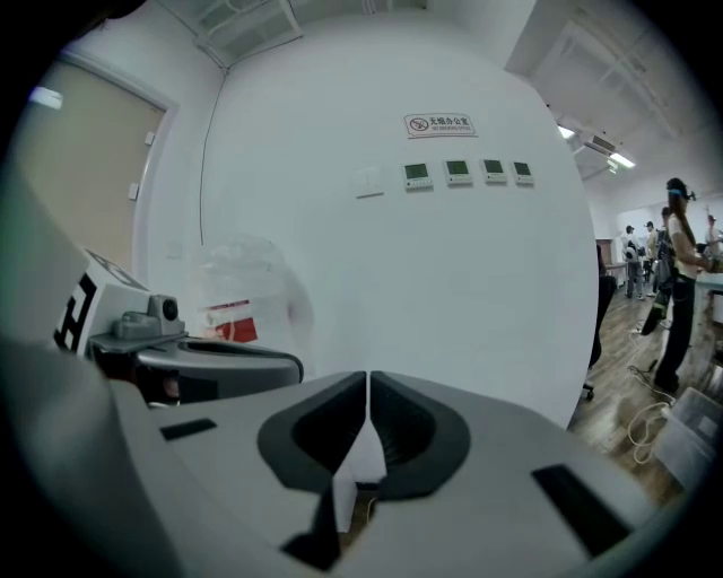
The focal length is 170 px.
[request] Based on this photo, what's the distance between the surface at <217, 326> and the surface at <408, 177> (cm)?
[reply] 66.5 cm
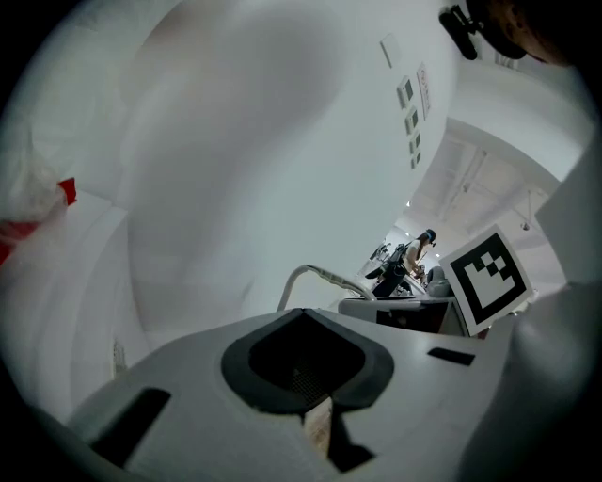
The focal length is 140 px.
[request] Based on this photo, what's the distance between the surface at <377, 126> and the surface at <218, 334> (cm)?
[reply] 56.0 cm
